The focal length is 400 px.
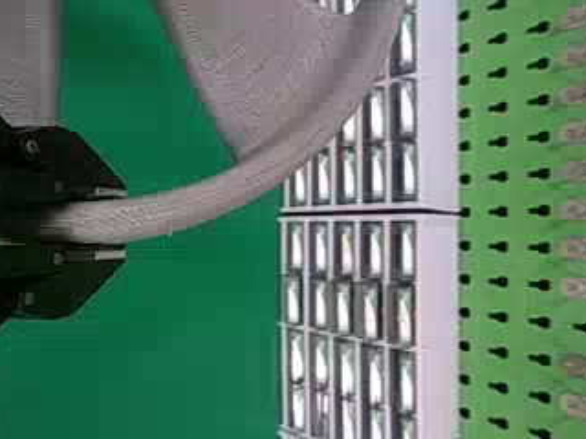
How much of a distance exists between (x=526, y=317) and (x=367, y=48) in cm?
51.5

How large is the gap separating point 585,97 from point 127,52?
56.6 cm

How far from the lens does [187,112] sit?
0.505m

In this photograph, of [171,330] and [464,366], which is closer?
[171,330]

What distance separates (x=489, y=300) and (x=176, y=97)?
0.511 metres

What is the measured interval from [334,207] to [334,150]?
0.080m

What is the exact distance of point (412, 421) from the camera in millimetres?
475

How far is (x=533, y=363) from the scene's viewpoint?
534 millimetres

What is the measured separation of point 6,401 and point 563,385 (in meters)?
0.635

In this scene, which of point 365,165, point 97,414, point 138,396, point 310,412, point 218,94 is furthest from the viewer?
point 310,412

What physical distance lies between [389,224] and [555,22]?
0.352 metres

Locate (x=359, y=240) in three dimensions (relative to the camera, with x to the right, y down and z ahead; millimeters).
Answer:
(87, 28, 524)

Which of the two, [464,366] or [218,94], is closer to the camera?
[218,94]

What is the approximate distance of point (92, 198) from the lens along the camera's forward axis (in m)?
0.128

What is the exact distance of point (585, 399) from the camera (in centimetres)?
49.6

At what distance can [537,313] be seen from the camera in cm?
53.1

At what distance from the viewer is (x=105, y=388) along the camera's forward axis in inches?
16.49

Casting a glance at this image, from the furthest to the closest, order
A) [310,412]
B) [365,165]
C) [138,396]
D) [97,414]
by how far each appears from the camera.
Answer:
1. [310,412]
2. [365,165]
3. [138,396]
4. [97,414]

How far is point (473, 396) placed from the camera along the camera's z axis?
0.579m

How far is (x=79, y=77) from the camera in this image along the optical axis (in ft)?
1.360

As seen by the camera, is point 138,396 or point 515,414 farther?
point 515,414

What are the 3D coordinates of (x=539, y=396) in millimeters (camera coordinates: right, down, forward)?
(328, 236, 528)

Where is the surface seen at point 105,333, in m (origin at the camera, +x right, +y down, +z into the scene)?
(-0.204, 0.124, 0.421)
